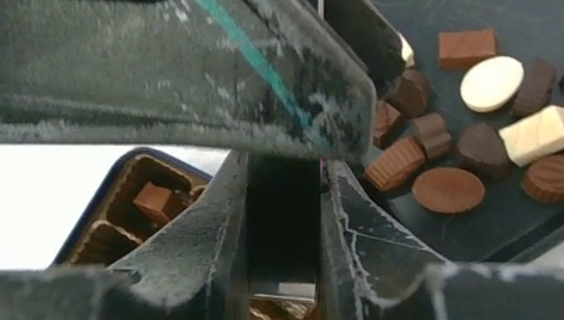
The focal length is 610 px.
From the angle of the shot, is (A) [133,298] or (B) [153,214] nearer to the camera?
(A) [133,298]

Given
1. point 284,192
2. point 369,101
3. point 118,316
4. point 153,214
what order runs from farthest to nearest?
point 153,214, point 284,192, point 369,101, point 118,316

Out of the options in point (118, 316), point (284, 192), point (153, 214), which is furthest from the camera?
point (153, 214)

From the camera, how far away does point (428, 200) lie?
332mm

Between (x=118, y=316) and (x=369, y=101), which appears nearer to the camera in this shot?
(x=118, y=316)

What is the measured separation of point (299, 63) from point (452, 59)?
0.971 ft

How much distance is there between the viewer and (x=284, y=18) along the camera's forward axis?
0.275 ft

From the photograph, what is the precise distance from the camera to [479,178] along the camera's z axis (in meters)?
0.345

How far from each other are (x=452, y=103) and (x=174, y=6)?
0.299 meters

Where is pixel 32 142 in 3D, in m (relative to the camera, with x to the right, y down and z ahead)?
(-0.038, -0.003, 0.092)

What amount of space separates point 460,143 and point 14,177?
0.305 meters

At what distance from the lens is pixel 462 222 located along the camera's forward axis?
340 mm

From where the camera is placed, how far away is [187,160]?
15.77 inches

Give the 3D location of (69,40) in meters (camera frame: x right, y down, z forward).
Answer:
(-0.033, -0.019, 0.092)

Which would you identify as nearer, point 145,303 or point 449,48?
point 145,303

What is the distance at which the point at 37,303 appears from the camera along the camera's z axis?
34 mm

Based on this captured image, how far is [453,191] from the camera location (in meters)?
0.330

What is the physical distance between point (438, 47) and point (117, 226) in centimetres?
22.3

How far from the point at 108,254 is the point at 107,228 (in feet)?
0.064

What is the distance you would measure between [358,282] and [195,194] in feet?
0.887

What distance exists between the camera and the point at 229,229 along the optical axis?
0.312ft

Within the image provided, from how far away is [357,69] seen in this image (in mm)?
88

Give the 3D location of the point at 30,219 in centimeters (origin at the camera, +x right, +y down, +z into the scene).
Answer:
(-17.0, 3.9, 41.8)
